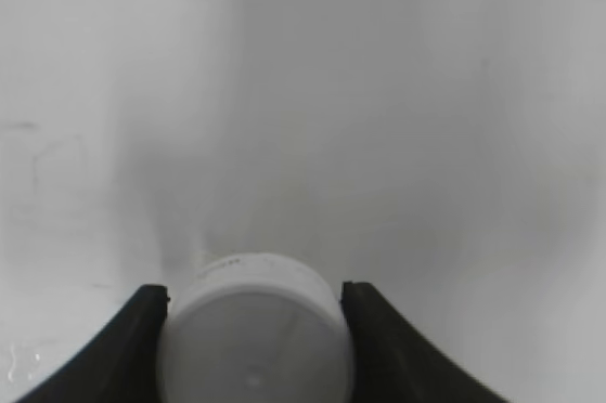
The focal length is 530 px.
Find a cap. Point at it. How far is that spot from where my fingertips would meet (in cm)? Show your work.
Where the fingertips would meet: at (256, 323), depth ~ 12.1 cm
Cap: at (256, 372), depth ~ 10.2 cm
Ahead = object depth - fingertip depth = 10.2 - 12.1 = -1.9 cm
Right of the fingertips ~ 0.0 cm
Down from the fingertips ~ 0.5 cm
Distance = sqrt(ahead**2 + right**2 + down**2) = sqrt((-1.9)**2 + 0.0**2 + 0.5**2) = 2.0 cm
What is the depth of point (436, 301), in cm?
12.5
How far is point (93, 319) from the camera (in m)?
0.13
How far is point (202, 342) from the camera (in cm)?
10.2
